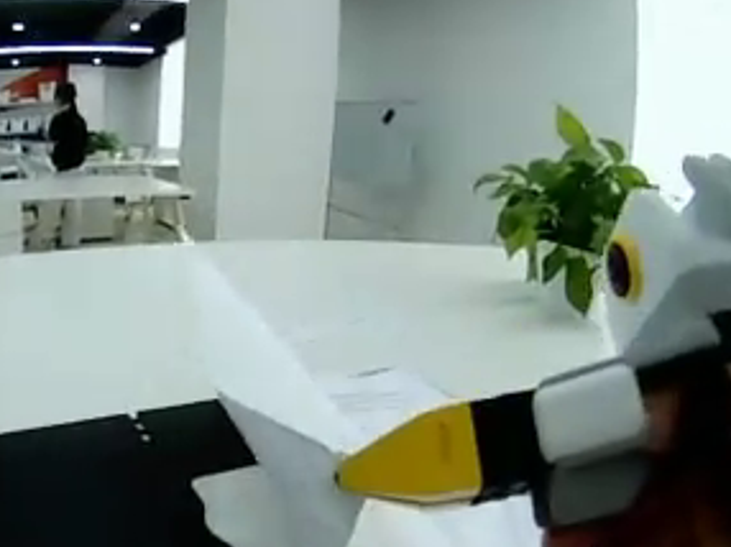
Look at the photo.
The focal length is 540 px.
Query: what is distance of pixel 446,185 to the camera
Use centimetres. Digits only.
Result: 330.1
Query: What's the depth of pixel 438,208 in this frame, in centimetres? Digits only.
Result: 334.3
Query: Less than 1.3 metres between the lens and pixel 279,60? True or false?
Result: False
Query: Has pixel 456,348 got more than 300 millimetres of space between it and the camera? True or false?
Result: True
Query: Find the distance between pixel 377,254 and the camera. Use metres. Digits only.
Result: 1.275
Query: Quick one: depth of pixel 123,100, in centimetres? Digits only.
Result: 626.3
